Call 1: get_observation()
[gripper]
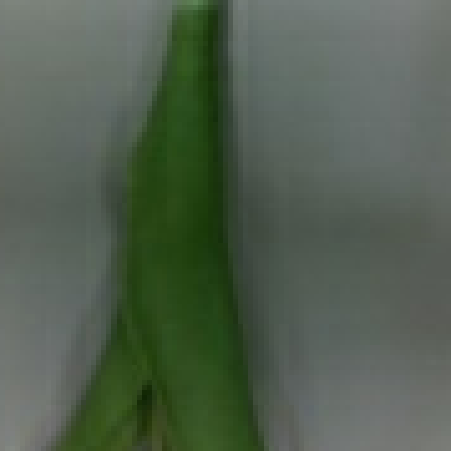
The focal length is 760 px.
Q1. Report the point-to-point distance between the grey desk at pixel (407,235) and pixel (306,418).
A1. 4.1 cm

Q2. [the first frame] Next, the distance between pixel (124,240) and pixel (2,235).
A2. 2.3 cm

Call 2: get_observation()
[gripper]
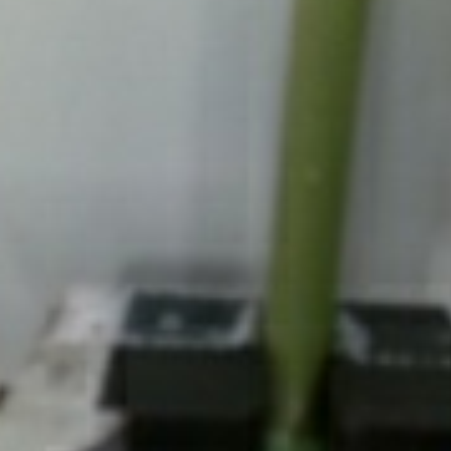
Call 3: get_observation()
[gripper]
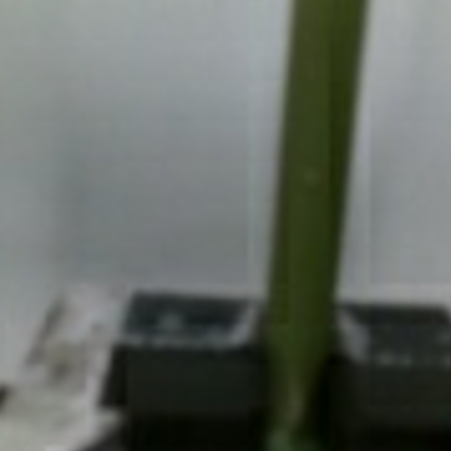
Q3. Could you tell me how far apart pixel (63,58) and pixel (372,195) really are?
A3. 9.3 cm

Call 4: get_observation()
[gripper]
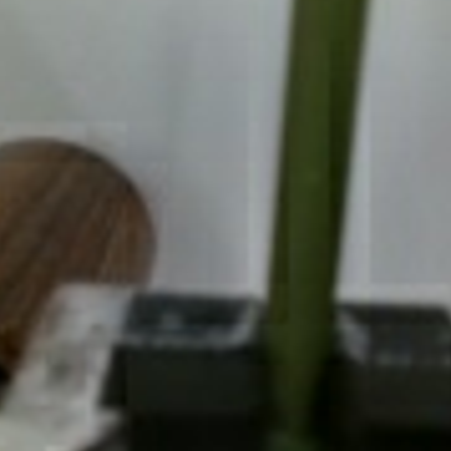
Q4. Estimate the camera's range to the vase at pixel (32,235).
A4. 21.6 cm

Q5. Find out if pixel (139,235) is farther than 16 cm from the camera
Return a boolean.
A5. true

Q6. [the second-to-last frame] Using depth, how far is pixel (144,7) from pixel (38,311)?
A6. 9.1 cm

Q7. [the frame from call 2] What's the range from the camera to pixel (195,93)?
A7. 11.5 cm

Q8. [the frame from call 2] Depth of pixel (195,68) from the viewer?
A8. 11.4 cm

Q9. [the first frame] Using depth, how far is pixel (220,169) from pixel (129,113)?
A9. 1.9 cm

